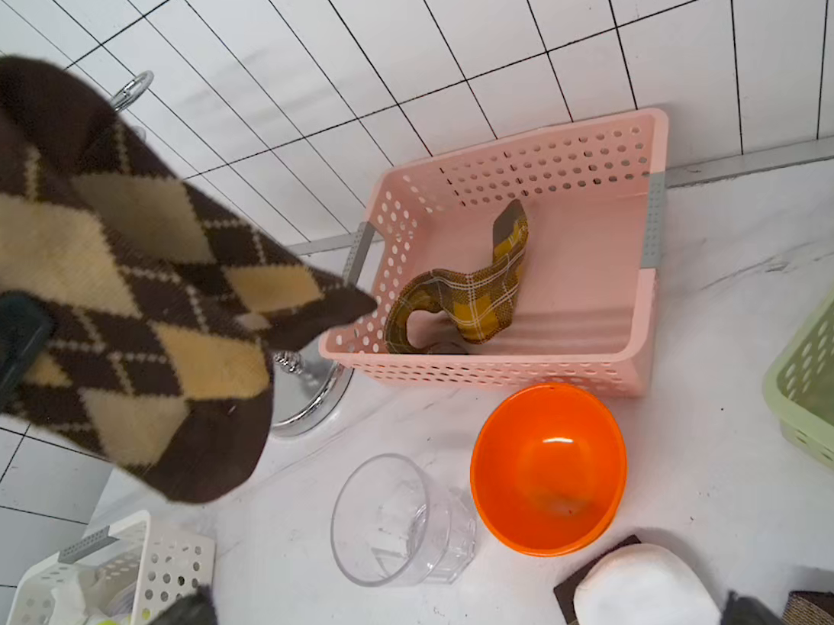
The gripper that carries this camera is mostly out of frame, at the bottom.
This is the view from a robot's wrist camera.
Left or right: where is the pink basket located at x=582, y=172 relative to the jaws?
Right
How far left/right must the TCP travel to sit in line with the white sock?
Right by 4.5 in
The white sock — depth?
12.8 in
